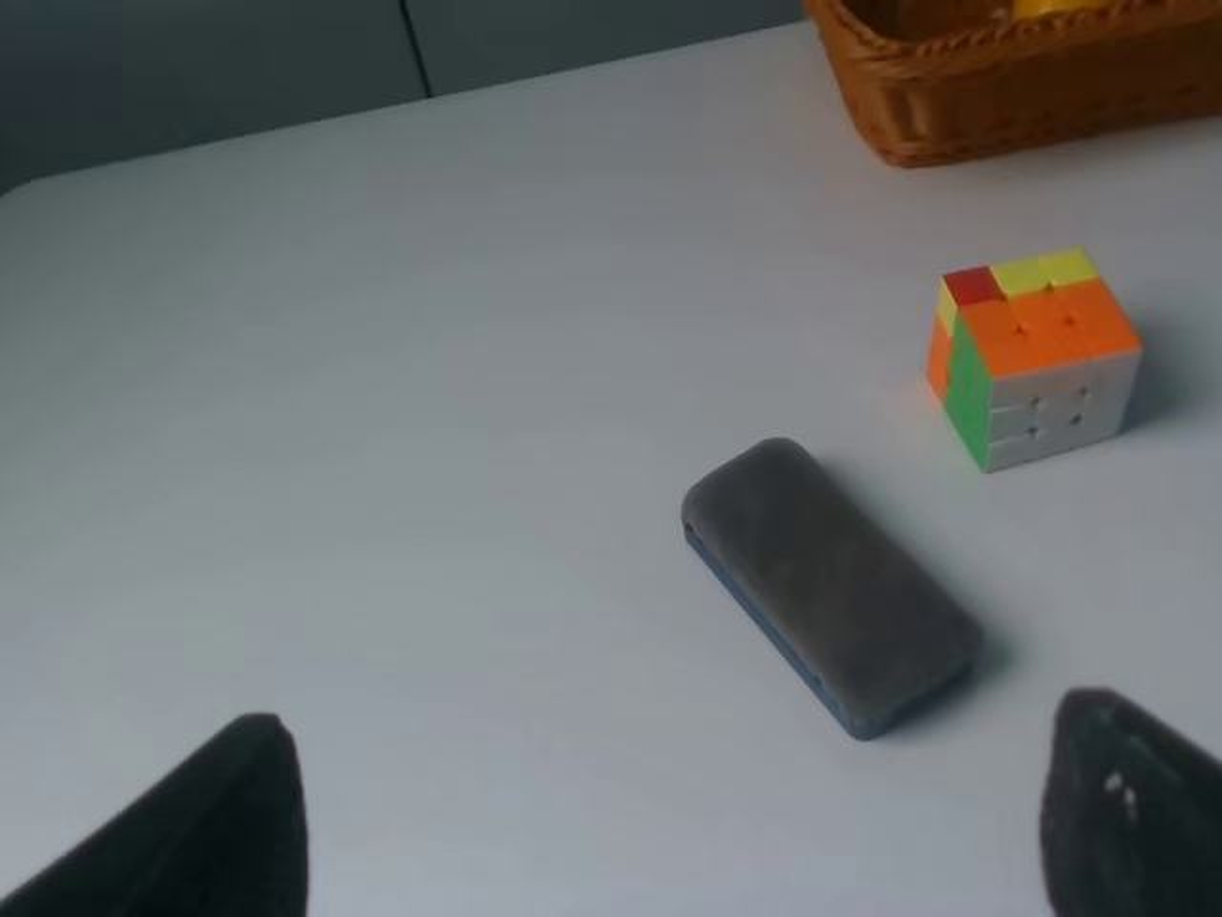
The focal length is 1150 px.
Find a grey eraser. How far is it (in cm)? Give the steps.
Pixel: (831, 583)
Opposite edges: (729, 462), (927, 695)
Size in pixels = √((927 - 729)² + (695 - 462)²) = 306 px
True size ≈ 11.3 cm
Depth = focal length × true size / size in pixels = 1150 × 11.3 / 306 = 42.5 cm
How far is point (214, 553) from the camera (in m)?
0.474
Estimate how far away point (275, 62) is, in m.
0.653
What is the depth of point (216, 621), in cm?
45.4
